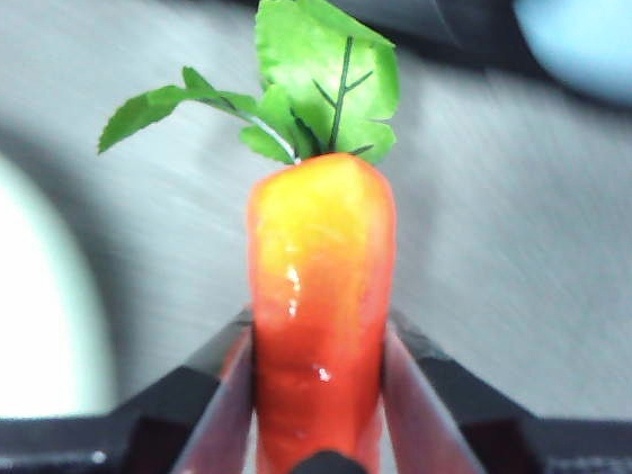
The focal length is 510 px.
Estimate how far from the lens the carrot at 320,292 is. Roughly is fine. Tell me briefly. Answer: 11 centimeters from the camera.
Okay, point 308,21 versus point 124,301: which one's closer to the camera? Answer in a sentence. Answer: The nearer one is point 308,21.
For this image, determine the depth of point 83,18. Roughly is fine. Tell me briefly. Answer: Looks like 20 centimeters.
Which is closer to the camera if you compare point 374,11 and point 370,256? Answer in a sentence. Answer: It looks like point 370,256 is nearer.
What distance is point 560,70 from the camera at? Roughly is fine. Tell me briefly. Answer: Approximately 17 centimeters.
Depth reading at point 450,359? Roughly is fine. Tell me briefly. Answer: Depth: 11 centimeters.
